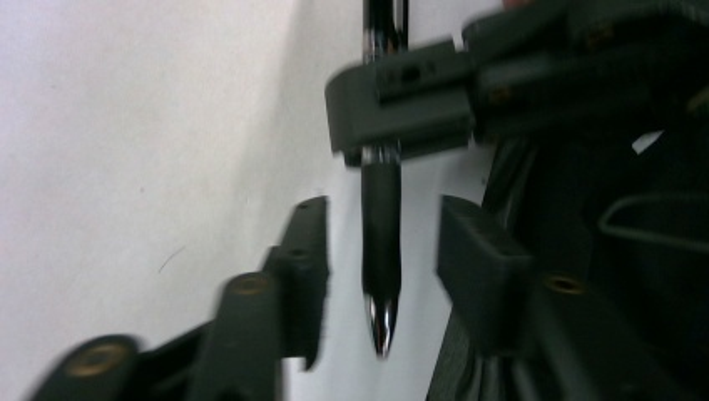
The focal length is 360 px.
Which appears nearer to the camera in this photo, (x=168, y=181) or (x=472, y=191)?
(x=168, y=181)

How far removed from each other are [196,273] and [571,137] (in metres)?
0.143

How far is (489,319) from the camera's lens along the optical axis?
76 millimetres

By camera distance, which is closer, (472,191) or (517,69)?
(517,69)

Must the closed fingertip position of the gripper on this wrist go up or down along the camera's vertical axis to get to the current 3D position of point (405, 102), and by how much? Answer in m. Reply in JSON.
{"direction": "up", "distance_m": 0.035}

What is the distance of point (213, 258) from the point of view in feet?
0.497

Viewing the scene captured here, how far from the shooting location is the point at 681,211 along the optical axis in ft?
0.668

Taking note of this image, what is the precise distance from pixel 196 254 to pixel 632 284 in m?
0.238

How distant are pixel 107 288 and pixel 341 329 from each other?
0.318 feet

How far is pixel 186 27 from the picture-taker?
0.506 feet

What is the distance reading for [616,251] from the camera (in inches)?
8.44

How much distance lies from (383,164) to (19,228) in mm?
145

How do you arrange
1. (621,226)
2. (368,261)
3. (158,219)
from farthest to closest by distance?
(621,226)
(158,219)
(368,261)

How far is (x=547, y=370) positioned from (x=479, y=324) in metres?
0.018

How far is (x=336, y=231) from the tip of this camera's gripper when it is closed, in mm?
51

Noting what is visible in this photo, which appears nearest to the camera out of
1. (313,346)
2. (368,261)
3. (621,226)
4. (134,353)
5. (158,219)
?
(134,353)

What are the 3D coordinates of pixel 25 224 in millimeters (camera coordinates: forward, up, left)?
(141, -9, 128)

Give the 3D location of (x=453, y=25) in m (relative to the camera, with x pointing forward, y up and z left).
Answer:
(0.175, 0.085, -0.048)

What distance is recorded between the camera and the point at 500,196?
178 mm

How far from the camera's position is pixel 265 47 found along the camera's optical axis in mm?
159

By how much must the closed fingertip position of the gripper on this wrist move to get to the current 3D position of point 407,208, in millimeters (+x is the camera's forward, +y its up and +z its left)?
(53, 4, -15)

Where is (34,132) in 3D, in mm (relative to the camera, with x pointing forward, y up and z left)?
(143, 27, 127)

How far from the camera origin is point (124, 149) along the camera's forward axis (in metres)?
0.148

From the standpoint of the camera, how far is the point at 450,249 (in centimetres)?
9.6

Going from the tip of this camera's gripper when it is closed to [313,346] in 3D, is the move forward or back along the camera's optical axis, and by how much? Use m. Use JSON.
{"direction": "back", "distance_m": 0.033}

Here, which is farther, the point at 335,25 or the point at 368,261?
the point at 335,25

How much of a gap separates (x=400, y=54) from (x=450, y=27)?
94mm
